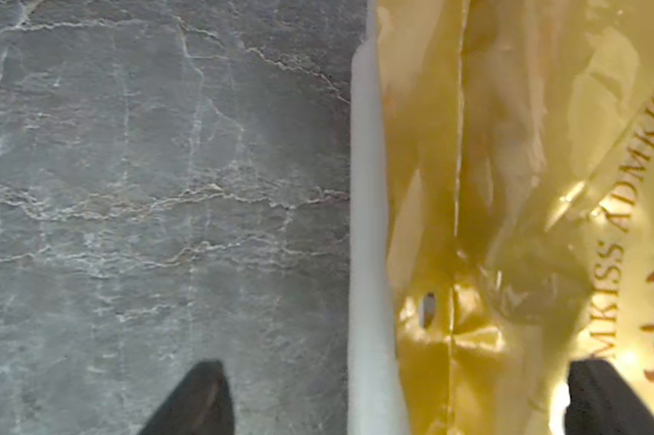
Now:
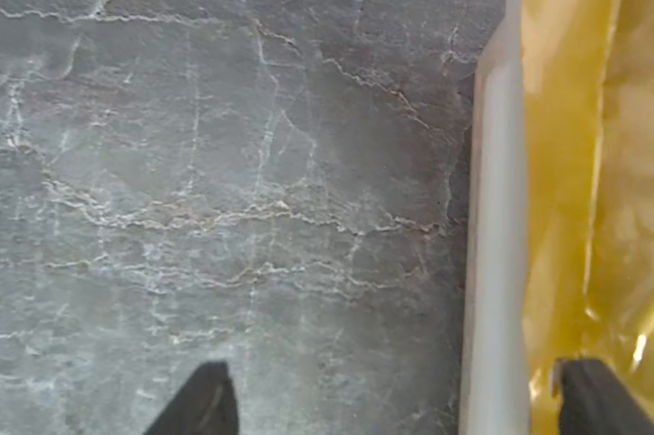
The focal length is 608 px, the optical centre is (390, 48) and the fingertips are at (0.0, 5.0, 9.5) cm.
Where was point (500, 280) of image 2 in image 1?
[368, 231]
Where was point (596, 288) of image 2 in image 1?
[465, 232]
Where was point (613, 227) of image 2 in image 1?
[475, 178]
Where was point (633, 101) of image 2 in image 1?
[485, 65]
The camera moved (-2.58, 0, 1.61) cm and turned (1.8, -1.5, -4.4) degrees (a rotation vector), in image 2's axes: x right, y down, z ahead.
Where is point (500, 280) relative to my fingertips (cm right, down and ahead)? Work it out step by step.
Match in image 1: (368, 231)
Lens distortion: small
Corrected for the turn = (368, 231) rotated by (-1.8, 1.5, 4.4) degrees = (369, 250)
Parallax in x = 369 - 500 = -131 px
Pixels from centre = 369 - 390 = -21 px
Depth = (focal length * move right - pixels from centre * move ahead) / parallax = (608 * (-2.58) - (-21) * 1.61) / (-131) = (-1568.64 - (-33.81)) / (-131) = -1534.83 / (-131) = 11.7 cm
Right of the camera ≈ 2.1 cm
Down from the camera ≈ 4.2 cm
Offset = (right, down, depth) - fingertips = (2.1, 4.2, 11.7) - (0.0, 5.0, 9.5) = (2.1, -0.8, 2.2) cm
Between the fingers? no
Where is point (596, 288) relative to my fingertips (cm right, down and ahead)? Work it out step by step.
Match in image 1: (465, 232)
Lens distortion: small
Corrected for the turn = (465, 232) rotated by (-1.8, 1.5, 4.4) degrees = (467, 260)
Parallax in x = 467 - 596 = -129 px
Pixels from centre = 467 - 390 = 77 px
Depth = (focal length * move right - pixels from centre * move ahead) / parallax = (608 * (-2.58) - 77 * 1.61) / (-129) = (-1568.64 - 123.97) / (-129) = -1692.61 / (-129) = 13.1 cm
Right of the camera ≈ 4.4 cm
Down from the camera ≈ 4.9 cm
Offset = (right, down, depth) - fingertips = (4.4, 4.9, 13.1) - (0.0, 5.0, 9.5) = (4.4, -0.1, 3.6) cm
Between the fingers? no
